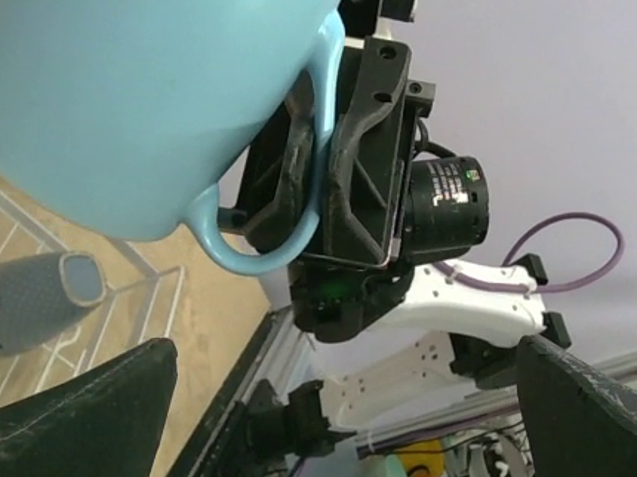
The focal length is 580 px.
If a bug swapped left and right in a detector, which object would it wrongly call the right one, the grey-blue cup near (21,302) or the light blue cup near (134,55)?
The grey-blue cup.
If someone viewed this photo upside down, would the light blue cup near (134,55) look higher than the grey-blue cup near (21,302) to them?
No.
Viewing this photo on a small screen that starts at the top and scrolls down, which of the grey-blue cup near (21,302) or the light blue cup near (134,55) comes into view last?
The grey-blue cup.
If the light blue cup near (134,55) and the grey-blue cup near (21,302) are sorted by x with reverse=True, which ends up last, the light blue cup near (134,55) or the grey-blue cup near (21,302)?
The grey-blue cup.
